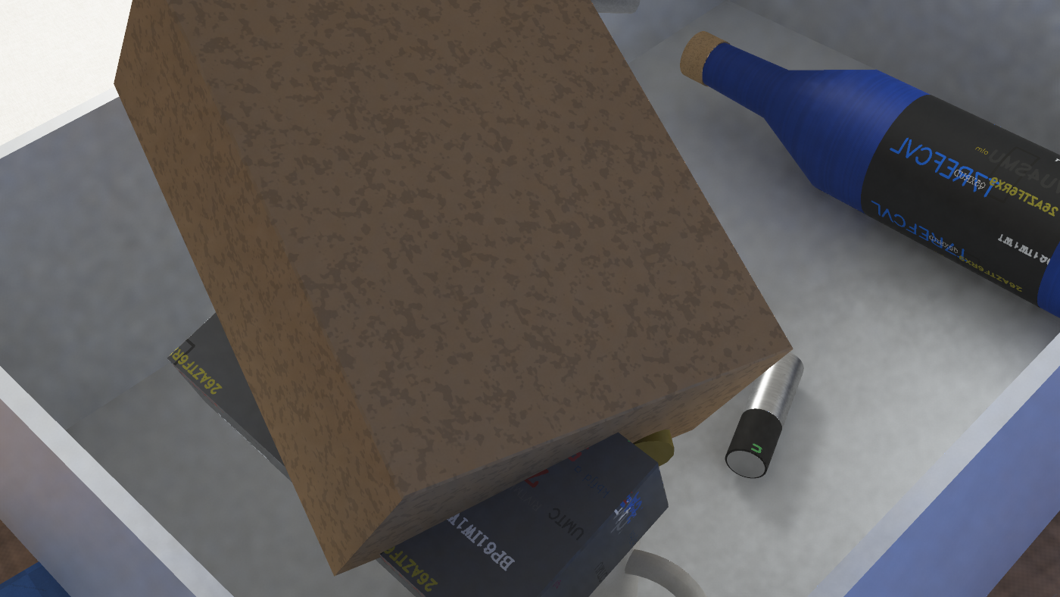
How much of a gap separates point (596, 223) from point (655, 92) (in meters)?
0.423

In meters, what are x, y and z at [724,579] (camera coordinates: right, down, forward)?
(0.089, 0.129, 0.620)

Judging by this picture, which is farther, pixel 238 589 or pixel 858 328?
pixel 858 328

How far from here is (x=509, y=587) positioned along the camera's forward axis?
0.451m

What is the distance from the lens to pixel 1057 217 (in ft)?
2.251

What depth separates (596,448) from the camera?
471 mm

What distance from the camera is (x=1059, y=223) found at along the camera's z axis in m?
0.685

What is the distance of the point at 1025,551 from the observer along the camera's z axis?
62.9cm

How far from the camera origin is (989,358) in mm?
711

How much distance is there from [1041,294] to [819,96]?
165 mm

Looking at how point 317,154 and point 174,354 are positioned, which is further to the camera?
point 174,354

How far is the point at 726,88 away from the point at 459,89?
37.2 centimetres

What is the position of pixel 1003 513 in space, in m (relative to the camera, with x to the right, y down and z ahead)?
(0.191, 0.087, 0.544)

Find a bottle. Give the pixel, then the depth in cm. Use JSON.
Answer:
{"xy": [907, 162], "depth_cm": 73.0}

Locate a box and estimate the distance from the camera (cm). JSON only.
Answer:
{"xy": [437, 243], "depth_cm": 44.9}

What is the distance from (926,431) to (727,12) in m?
0.385

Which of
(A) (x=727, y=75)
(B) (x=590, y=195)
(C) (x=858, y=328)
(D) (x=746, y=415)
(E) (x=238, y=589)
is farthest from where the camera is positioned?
(A) (x=727, y=75)

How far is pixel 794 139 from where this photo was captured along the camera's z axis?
780 millimetres

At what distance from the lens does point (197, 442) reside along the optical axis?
68.6 cm
